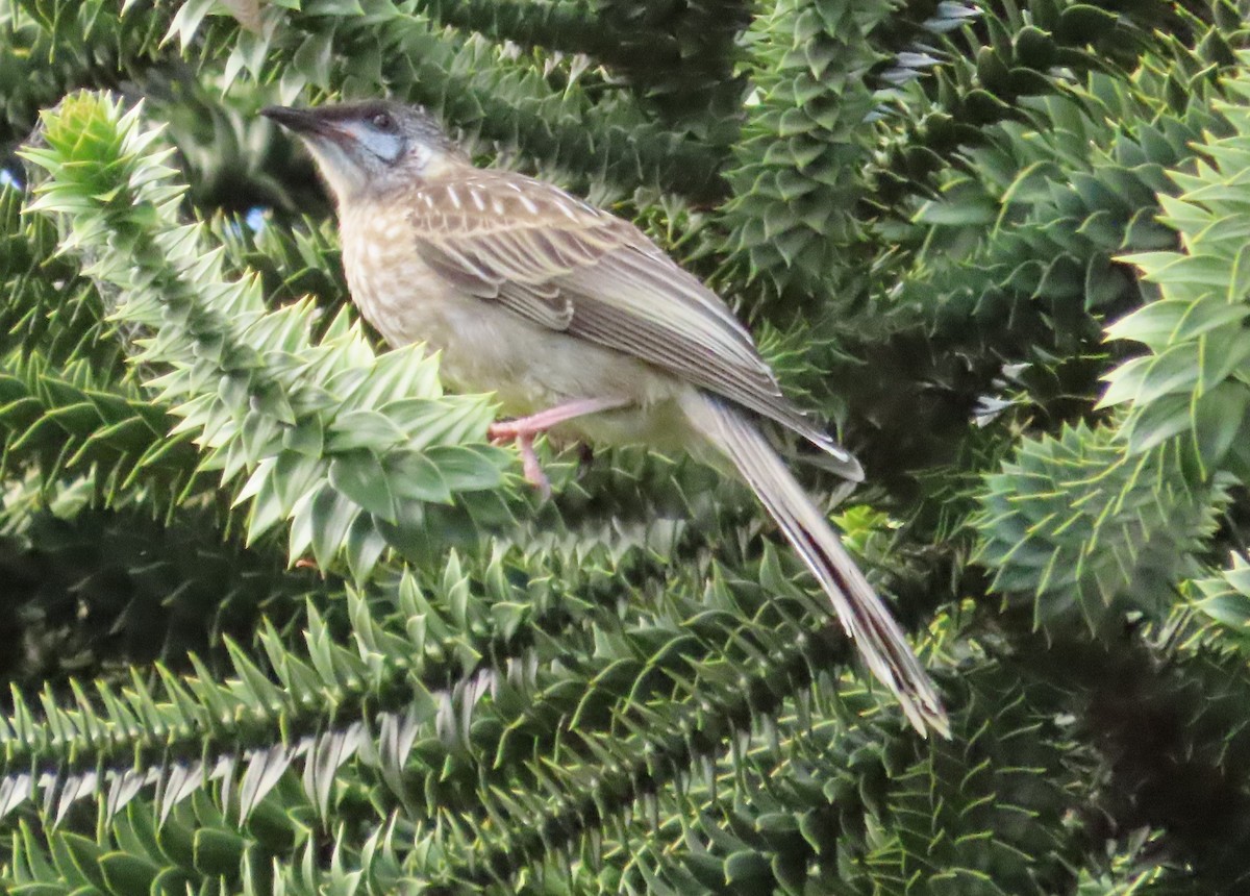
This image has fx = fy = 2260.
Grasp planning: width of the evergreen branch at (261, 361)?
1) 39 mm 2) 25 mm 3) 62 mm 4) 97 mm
3
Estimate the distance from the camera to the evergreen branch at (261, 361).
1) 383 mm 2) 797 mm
2
